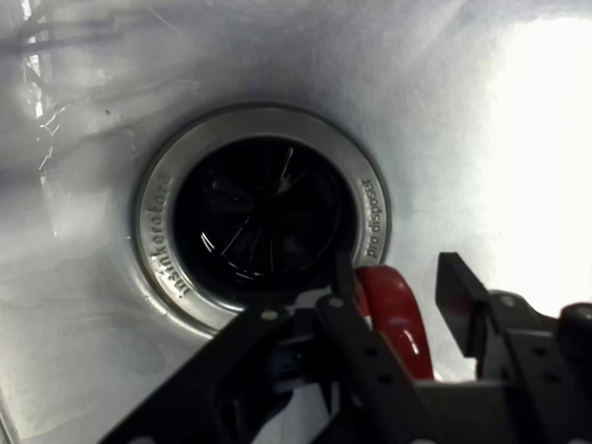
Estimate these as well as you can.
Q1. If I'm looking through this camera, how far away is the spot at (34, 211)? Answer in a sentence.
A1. That's 0.198 metres.

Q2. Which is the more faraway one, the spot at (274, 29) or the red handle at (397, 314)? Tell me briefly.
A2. Probably the spot at (274, 29).

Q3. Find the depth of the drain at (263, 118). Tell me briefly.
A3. 0.192 metres or so.

